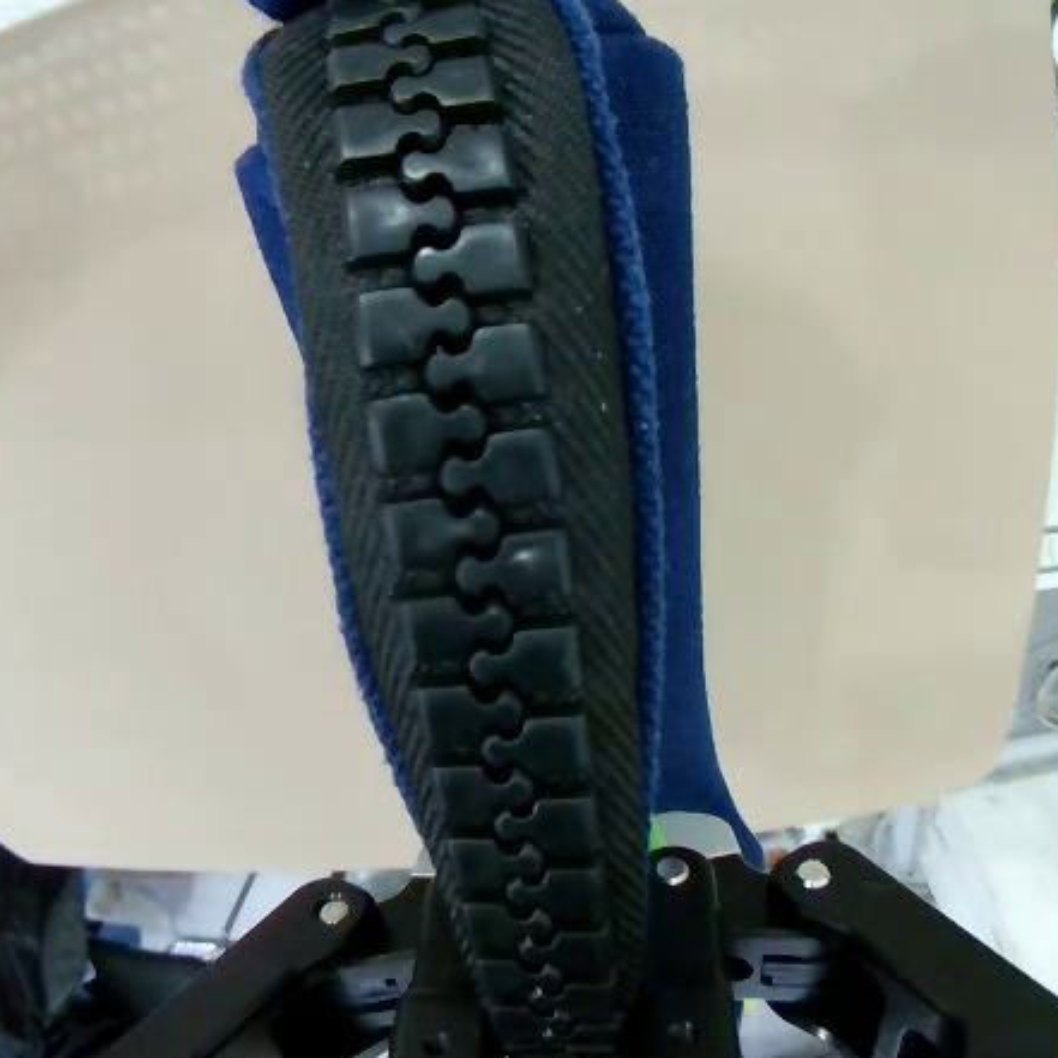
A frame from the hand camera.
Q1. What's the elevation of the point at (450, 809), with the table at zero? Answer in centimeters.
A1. 26.6

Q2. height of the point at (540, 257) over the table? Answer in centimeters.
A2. 26.0

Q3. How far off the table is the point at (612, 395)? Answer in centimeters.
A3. 25.9

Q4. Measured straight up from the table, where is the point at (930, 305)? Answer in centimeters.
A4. 0.0

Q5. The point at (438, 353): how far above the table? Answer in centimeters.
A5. 26.2

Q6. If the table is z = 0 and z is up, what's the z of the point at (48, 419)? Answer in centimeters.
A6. 0.0

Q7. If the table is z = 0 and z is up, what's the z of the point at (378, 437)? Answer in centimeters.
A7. 26.3

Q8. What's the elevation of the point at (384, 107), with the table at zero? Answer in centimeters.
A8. 25.7

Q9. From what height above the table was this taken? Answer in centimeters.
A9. 31.6

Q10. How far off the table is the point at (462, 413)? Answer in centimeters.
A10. 26.3

